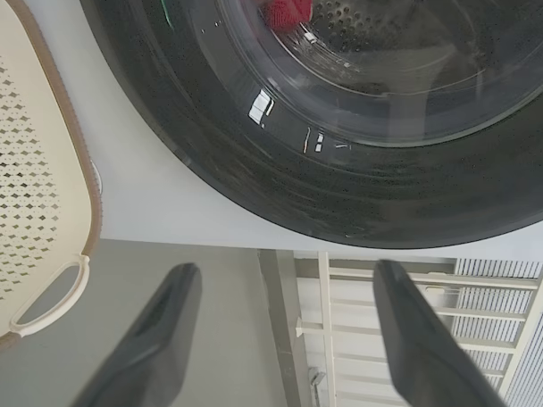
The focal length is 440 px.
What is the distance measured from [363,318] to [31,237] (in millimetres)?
1695

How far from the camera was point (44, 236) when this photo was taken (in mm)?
504

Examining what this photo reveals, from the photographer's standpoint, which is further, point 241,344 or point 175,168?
point 241,344

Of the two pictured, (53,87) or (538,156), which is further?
(53,87)

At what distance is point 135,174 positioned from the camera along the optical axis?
515 mm

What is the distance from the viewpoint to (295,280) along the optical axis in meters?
2.00

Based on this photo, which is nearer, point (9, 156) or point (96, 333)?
point (9, 156)

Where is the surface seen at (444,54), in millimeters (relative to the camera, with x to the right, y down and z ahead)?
(162, -139, 410)

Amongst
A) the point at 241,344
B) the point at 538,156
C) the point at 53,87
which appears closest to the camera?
the point at 538,156

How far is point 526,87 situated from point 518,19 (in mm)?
59

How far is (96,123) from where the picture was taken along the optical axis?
48.4 centimetres

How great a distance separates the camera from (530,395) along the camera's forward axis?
2.08m

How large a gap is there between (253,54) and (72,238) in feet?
0.94

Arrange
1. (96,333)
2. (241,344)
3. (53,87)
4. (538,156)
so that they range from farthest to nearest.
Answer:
(241,344)
(96,333)
(53,87)
(538,156)

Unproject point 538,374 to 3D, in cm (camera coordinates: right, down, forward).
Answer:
(128.9, 82.6, 197.1)

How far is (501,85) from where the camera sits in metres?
0.38

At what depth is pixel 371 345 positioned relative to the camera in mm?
2054

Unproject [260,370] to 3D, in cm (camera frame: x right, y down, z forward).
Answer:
(-4.4, 70.3, 176.9)

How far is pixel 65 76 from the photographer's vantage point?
45.8cm

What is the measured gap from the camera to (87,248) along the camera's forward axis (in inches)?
19.44

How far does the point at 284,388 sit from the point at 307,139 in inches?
79.79

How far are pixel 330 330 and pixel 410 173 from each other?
1754 mm

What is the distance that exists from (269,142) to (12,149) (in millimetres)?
298
